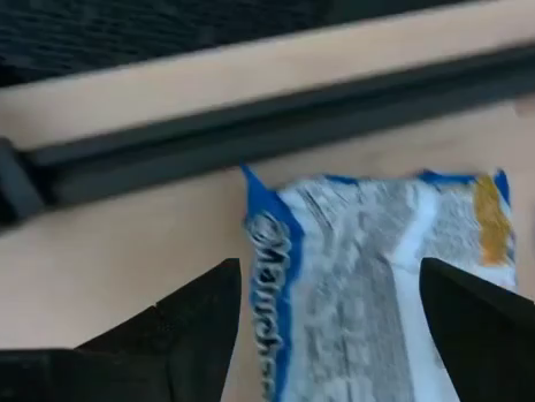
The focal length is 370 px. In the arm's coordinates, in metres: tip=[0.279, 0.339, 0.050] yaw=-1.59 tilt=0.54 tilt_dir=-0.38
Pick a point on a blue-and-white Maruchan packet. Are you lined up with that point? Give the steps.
Blue-and-white Maruchan packet: at (380, 287)
Where the gripper would land: (316, 274)
Gap right in the picture ~ 0.022 m
Gap up in the picture ~ -0.005 m
Picture right, in the arm's axes = (cos(yaw), sin(yaw)) = (cos(-1.59), sin(-1.59)) = (-0.019, -1.000)
Picture up, in the arm's axes = (-sin(yaw), cos(yaw)) = (1.000, -0.019)
Move = gap right * picture right + gap up * picture up = 0.022 * (-0.019, -1.000) + (-0.005) * (1.000, -0.019) = (-0.005, -0.022) m
Goal = tip + move = (0.279, 0.339) + (-0.005, -0.022) = (0.274, 0.317) m
Distance to move = sqrt((-0.005)**2 + (-0.022)**2) = 0.023 m
Lined up (within 0.02 m)? 0.023 >= 0.02, so no
